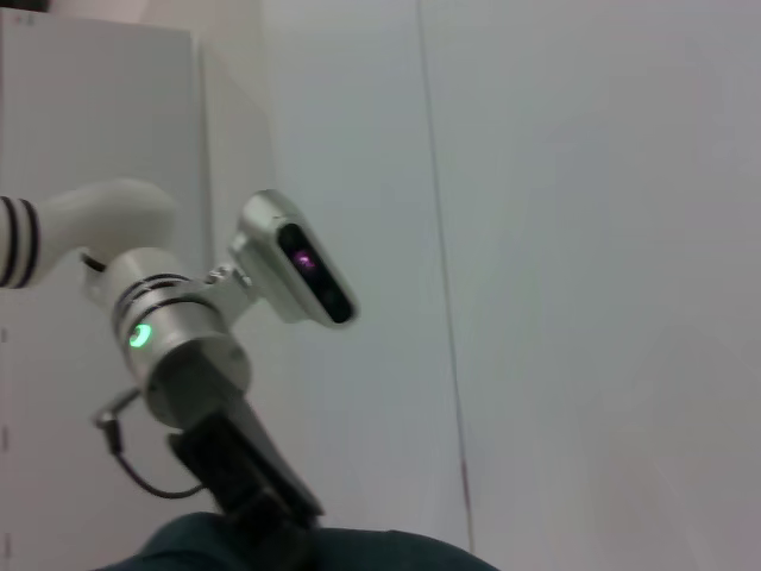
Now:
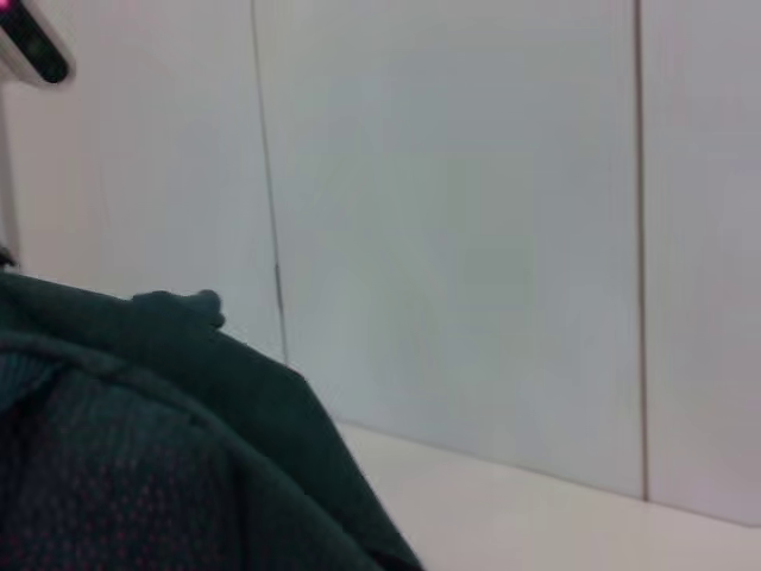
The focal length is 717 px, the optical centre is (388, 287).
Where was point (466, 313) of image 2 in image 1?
[674, 530]
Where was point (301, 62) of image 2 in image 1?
[492, 276]
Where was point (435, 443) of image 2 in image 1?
out of view
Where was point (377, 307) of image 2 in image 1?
[575, 514]
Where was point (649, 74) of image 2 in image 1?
out of view
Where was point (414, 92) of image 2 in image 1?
[605, 307]
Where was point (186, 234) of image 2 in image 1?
[381, 425]
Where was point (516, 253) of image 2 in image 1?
[726, 472]
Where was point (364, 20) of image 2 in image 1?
[552, 242]
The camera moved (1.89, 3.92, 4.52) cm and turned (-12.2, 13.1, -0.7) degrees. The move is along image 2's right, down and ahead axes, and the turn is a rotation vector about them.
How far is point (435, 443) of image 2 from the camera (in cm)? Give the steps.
Match in image 1: out of view, so can't triangulate
Depth ≈ 59.9 cm
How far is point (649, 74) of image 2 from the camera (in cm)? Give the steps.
Match in image 1: out of view, so can't triangulate
Depth ≈ 41.7 cm
